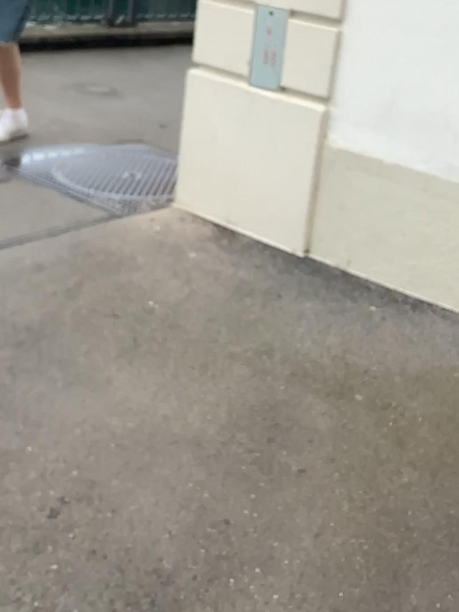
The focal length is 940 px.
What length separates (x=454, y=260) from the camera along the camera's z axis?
3.04 metres

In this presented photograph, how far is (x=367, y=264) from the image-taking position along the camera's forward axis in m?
3.26

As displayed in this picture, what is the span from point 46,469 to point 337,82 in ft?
5.51

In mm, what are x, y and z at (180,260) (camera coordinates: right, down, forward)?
(-169, -157, 3255)

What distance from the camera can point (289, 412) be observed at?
244cm

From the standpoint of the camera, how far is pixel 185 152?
365 cm

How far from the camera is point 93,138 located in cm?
457

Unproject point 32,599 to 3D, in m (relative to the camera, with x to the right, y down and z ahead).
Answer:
(-0.36, 0.54, 1.83)

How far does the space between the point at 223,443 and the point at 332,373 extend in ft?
1.55

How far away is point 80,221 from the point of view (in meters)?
3.50

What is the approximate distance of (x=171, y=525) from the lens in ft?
6.65

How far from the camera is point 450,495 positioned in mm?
2186

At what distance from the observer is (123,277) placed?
308 cm

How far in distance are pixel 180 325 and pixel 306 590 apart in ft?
3.59

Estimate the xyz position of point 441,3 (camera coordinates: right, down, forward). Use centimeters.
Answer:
(66, -94, 283)
